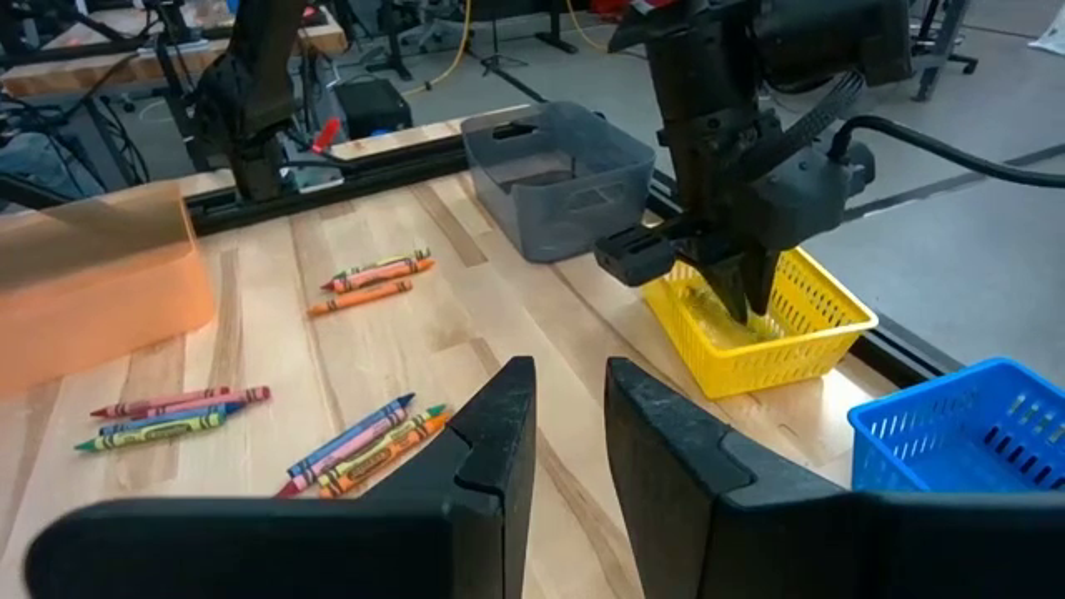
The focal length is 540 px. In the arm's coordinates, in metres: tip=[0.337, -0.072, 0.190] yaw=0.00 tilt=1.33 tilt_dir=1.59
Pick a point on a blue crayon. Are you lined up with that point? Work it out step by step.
Blue crayon: at (396, 405)
Where the gripper would land if it went straight down: below the picture
Gap right in the picture ≈ -0.118 m
Gap up in the picture ≈ 0.181 m
Picture right, in the arm's axes = (cos(yaw), sin(yaw)) = (cos(0.00), sin(0.00)) = (1.000, 0.000)
Picture up, in the arm's axes = (-sin(yaw), cos(yaw)) = (0.000, 1.000)
Move = gap right × picture right + gap up × picture up = -0.118 × (1.000, 0.000) + 0.181 × (0.000, 1.000) = (-0.118, 0.181) m
New position = tip + move = (0.337, -0.072) + (-0.118, 0.181) = (0.219, 0.109) m
Distance to move = √((-0.118)² + 0.181²) = 0.216 m
Lined up (within 0.02 m)? 0.216 ≥ 0.02, so no
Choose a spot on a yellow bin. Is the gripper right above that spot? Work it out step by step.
Yellow bin: at (792, 341)
Where the gripper would land if it went straight down: below the picture
Gap right in the picture ≈ 0.133 m
Gap up in the picture ≈ 0.170 m
Picture right, in the arm's axes = (cos(yaw), sin(yaw)) = (cos(0.00), sin(0.00)) = (1.000, 0.000)
Picture up, in the arm's axes = (-sin(yaw), cos(yaw)) = (0.000, 1.000)
Move = gap right × picture right + gap up × picture up = 0.133 × (1.000, 0.000) + 0.170 × (0.000, 1.000) = (0.133, 0.170) m
New position = tip + move = (0.337, -0.072) + (0.133, 0.170) = (0.470, 0.098) m
Distance to move = √(0.133² + 0.170²) = 0.216 m
Lined up (within 0.02 m)? 0.216 ≥ 0.02, so no
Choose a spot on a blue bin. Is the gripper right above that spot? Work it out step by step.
Blue bin: at (962, 433)
Where the gripper would land if it went straight down: below the picture
Gap right in the picture ≈ 0.229 m
Gap up in the picture ≈ 0.136 m
Picture right, in the arm's axes = (cos(yaw), sin(yaw)) = (cos(0.00), sin(0.00)) = (1.000, 0.000)
Picture up, in the arm's axes = (-sin(yaw), cos(yaw)) = (0.000, 1.000)
Move = gap right × picture right + gap up × picture up = 0.229 × (1.000, 0.000) + 0.136 × (0.000, 1.000) = (0.229, 0.136) m
New position = tip + move = (0.337, -0.072) + (0.229, 0.136) = (0.566, 0.064) m
Distance to move = √(0.229² + 0.136²) = 0.266 m
Lined up (within 0.02 m)? 0.266 ≥ 0.02, so no
